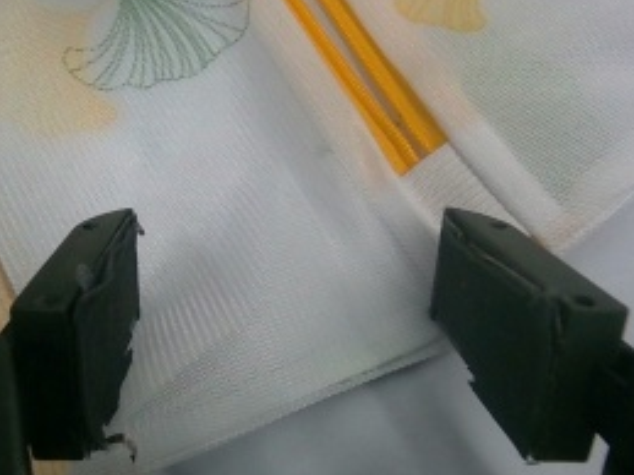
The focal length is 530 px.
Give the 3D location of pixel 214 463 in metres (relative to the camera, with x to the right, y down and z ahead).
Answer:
(-0.017, 0.037, 0.086)

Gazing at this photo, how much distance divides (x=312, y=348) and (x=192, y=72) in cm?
6.1

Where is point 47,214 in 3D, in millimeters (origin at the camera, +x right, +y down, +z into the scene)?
(-50, -4, 93)

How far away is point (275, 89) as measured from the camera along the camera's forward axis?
10.7cm

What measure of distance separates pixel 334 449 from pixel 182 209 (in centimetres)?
4.9

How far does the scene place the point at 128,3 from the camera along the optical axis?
0.112m

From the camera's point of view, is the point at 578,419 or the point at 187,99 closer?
the point at 578,419

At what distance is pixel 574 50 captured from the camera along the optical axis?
116 mm

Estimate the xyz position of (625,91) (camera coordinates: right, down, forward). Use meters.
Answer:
(0.060, -0.029, 0.113)

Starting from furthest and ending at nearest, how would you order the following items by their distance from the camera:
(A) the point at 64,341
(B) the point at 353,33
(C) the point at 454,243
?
1. (B) the point at 353,33
2. (C) the point at 454,243
3. (A) the point at 64,341

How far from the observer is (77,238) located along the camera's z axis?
3.04 inches

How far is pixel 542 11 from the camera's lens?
12.0 cm

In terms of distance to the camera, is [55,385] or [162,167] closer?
[55,385]

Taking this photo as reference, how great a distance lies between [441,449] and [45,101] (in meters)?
0.098

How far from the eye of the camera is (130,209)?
0.088m

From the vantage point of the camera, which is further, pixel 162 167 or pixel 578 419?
pixel 162 167

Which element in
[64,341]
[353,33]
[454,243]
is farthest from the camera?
[353,33]

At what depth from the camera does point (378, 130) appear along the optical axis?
104 mm

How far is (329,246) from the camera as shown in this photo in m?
0.097

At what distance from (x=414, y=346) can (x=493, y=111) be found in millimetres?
49

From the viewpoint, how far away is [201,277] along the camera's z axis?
92 mm

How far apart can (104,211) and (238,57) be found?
0.142 ft

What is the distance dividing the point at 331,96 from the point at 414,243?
33 mm
